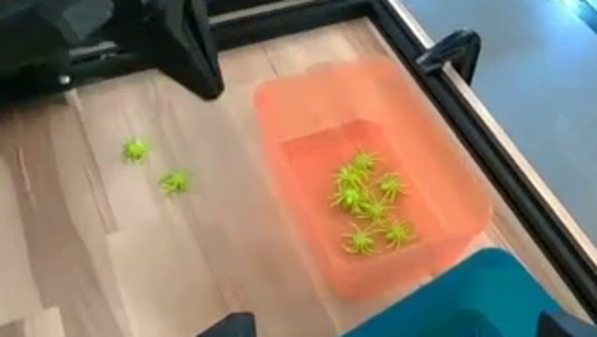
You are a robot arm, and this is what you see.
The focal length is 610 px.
If the robot grabbed at the view's centre and missed the yellow-green spider decoration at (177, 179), which way should the next attempt move, left or right?
[A] left [B] right
=> A
Would a leftward sideways sweep of the gripper, in the camera's view, be the direction that could clip the yellow-green spider decoration?
[A] yes [B] no
=> A
